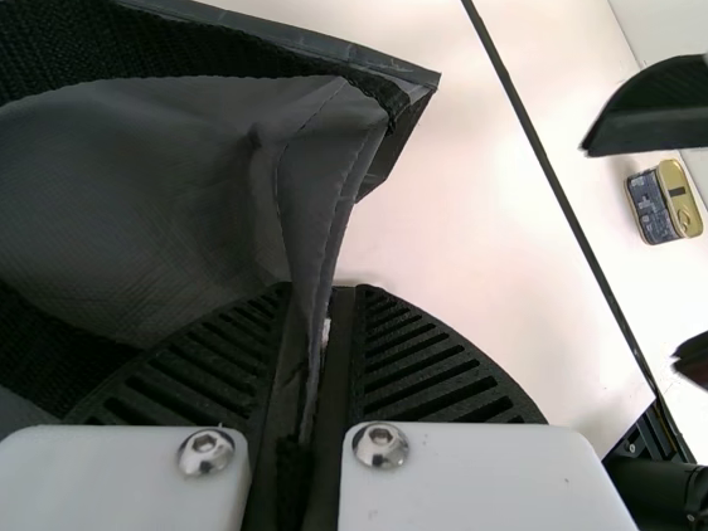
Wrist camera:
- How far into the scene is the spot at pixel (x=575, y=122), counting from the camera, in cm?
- Close to 60.1 cm.
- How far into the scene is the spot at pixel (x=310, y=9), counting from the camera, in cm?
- Close to 44.7 cm.
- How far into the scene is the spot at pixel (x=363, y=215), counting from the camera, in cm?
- Close to 42.3 cm.
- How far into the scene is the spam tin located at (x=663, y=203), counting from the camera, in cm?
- Close to 58.7 cm.
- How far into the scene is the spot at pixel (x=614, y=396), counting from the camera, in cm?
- Close to 52.4 cm.
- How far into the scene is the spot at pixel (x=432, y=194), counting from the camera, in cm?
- Close to 46.5 cm.
